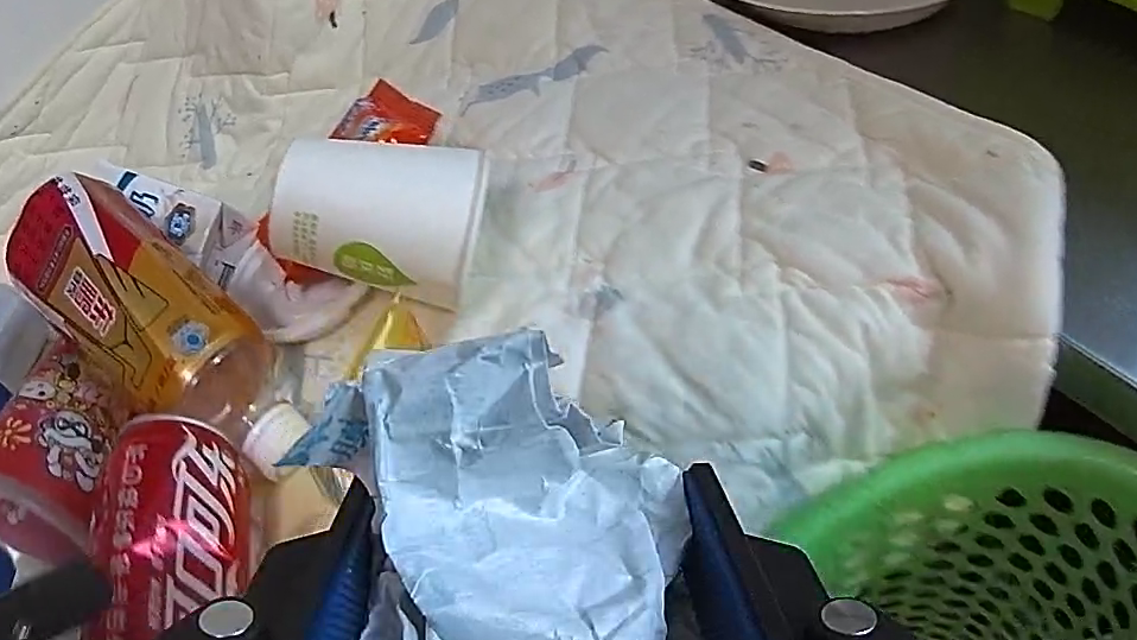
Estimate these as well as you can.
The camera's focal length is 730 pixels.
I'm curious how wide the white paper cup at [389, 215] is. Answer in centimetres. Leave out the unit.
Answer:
5.7
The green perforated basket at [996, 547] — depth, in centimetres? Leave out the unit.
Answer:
27.4
